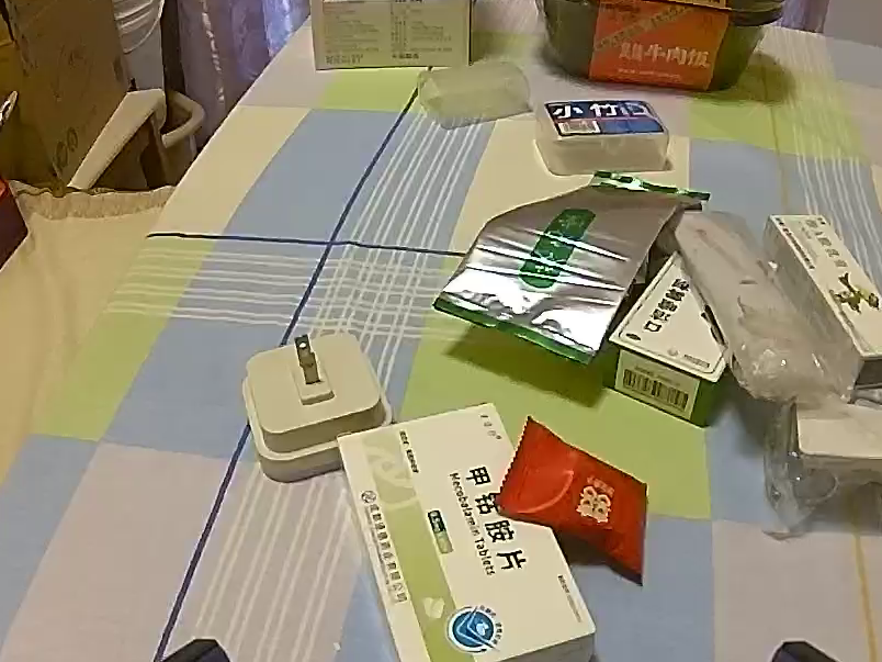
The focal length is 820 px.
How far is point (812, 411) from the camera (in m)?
0.354
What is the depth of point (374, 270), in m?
0.460
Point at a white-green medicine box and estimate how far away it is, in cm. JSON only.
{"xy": [667, 345], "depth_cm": 38.2}
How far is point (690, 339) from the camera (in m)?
0.385
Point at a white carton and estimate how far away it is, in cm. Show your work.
Location: (484, 608)
Edge pixels: (373, 577), (545, 528)
Apparent size = √((545 - 373)² + (577 - 528)²) = 179 px
True size ≈ 6.8 cm
Depth = focal length · true size / apparent size = 820 · 6.8 / 179 = 31.2 cm
